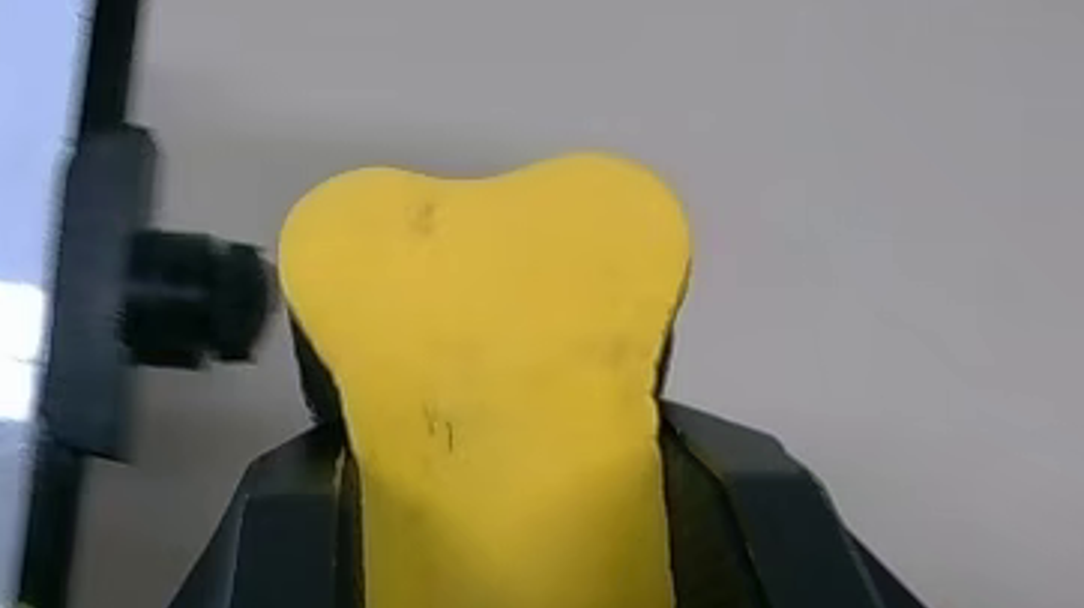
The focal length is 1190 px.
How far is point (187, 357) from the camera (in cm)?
12.2
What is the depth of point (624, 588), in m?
0.09
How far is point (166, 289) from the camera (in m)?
0.12
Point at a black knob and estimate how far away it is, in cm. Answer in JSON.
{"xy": [199, 292], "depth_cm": 12.1}
